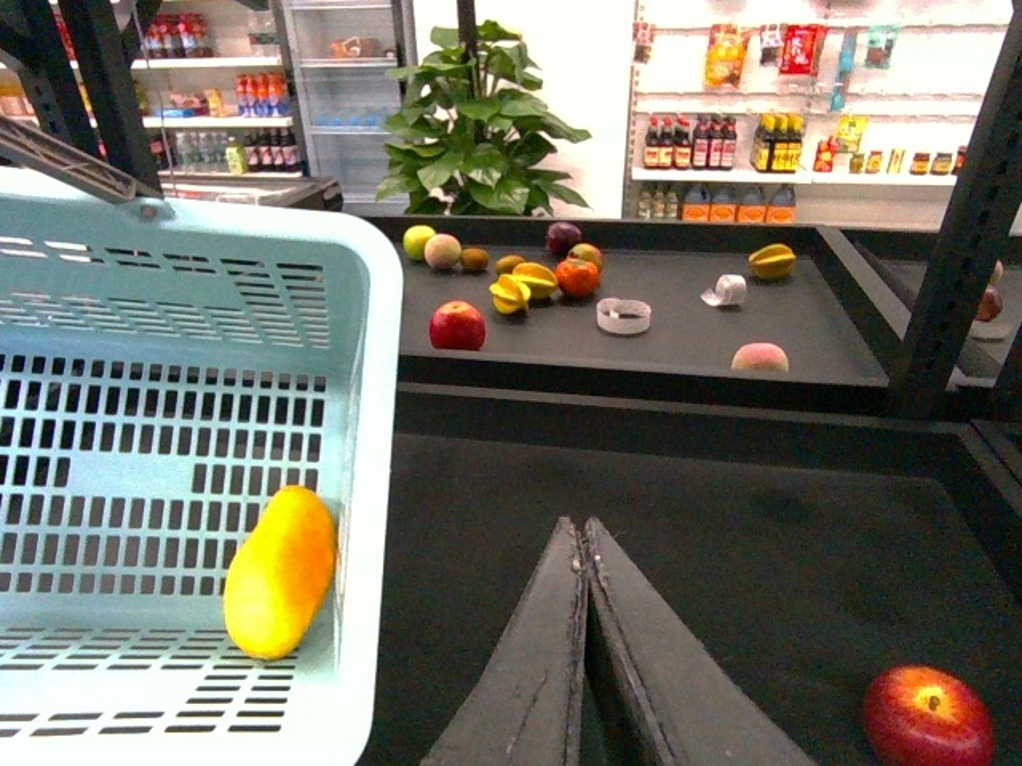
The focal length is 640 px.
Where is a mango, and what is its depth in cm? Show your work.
Pixel: (281, 572)
Opposite edges: (238, 645), (326, 504)
Apparent size = sqrt((326 - 238)^2 + (645 - 504)^2) = 166 px
True size ≈ 10.6 cm
Depth = focal length * true size / apparent size = 640 * 10.6 / 166 = 40.9 cm
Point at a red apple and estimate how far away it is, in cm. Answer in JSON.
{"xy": [928, 715], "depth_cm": 45.3}
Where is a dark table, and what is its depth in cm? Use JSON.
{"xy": [767, 527], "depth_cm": 70.7}
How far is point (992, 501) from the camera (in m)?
0.662
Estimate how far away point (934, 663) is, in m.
0.559
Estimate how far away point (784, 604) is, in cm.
61.8
